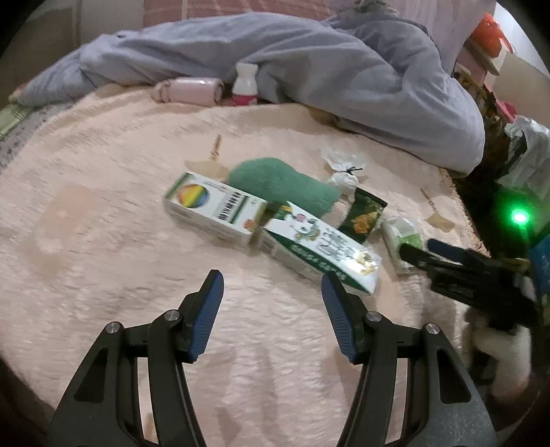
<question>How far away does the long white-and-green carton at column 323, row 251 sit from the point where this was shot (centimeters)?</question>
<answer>18.6 cm</answer>
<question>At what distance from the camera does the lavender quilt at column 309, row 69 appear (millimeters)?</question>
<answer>297 mm</answer>
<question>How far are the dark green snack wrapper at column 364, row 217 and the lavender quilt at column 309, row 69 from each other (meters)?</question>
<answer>0.275 m</answer>
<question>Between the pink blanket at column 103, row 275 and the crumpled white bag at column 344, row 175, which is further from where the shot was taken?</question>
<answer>the crumpled white bag</answer>
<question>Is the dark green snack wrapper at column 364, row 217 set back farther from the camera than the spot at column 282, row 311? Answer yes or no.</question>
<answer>yes</answer>
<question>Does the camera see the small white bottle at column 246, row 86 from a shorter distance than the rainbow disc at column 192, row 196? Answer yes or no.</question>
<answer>no</answer>
